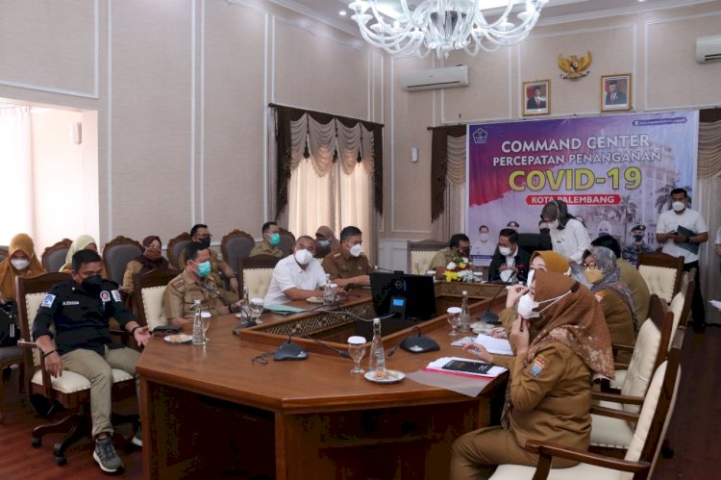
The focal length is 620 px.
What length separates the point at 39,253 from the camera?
21.3 ft

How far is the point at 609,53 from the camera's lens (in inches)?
304

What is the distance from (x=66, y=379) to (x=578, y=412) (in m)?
2.59

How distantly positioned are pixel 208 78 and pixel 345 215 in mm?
2903

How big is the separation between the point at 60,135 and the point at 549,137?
225 inches

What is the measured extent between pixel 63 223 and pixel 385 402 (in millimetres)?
5066

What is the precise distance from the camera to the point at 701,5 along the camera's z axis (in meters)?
7.20

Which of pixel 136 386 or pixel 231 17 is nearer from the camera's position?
pixel 136 386

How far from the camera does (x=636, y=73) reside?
757 centimetres

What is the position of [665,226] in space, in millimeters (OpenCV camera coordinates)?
(3460, -153, 7062)

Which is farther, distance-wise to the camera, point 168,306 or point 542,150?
point 542,150

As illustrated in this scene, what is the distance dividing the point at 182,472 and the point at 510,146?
6.41m

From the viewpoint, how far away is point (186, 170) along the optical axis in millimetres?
6309

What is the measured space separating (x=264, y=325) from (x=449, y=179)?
5.92m

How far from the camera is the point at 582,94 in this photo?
25.9 ft

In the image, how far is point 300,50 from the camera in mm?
7695

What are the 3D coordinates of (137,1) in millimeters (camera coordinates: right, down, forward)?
(-2054, -2200, 5750)

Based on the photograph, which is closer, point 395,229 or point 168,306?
point 168,306

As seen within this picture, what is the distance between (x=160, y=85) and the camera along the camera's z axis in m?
6.01

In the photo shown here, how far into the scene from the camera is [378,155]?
8.96 m

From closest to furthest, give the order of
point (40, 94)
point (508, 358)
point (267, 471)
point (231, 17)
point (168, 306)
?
point (508, 358) → point (267, 471) → point (168, 306) → point (40, 94) → point (231, 17)

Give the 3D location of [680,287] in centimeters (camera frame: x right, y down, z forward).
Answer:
(240, 35, 468)

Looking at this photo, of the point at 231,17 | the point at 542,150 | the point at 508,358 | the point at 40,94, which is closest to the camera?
the point at 508,358
